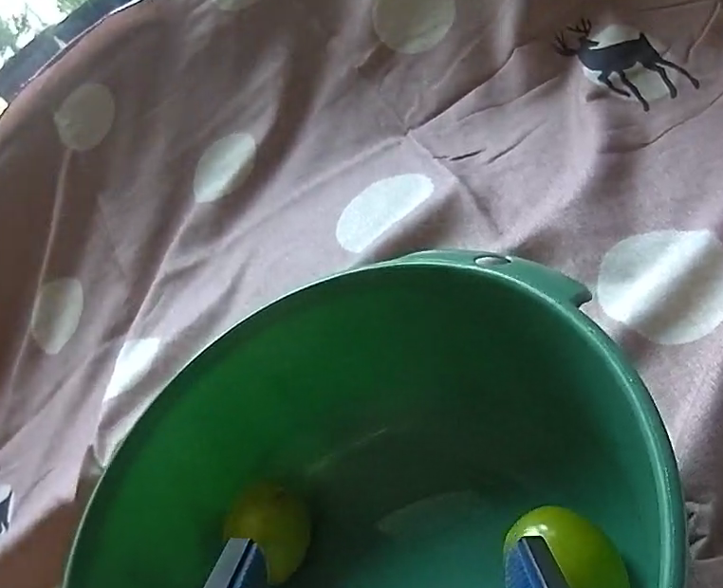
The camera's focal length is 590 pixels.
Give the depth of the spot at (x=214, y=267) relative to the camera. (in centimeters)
41.2 centimeters.

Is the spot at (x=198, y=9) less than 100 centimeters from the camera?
Yes.

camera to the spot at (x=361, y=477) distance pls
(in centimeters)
23.0 centimeters.

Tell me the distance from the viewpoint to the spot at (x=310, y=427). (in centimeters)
23.8 centimeters.

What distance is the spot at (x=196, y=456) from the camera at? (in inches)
8.8 inches.

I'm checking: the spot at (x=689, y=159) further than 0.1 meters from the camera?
Yes.

